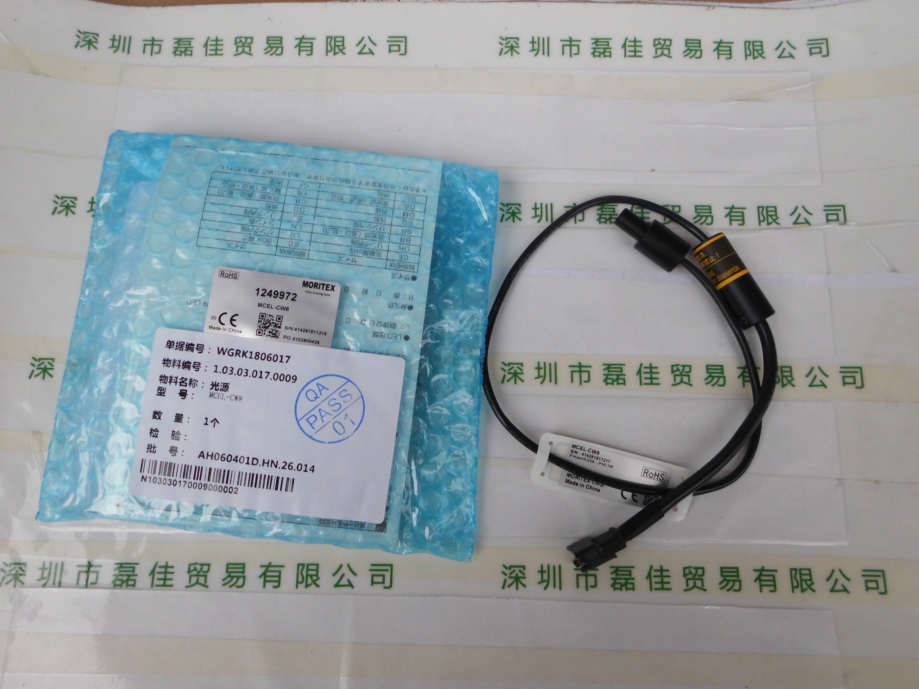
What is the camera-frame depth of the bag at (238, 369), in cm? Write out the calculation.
Edge pixels: (71, 332), (480, 369)
True span parallel to the image plane ≈ 15.7 cm
Span in pixels = √((480 - 71)² + (369 - 332)²) = 411 px
Focal length ≈ 690 px
Depth = focal length × true span / span in pixels = 690 × 15.7 / 411 = 26.4 cm
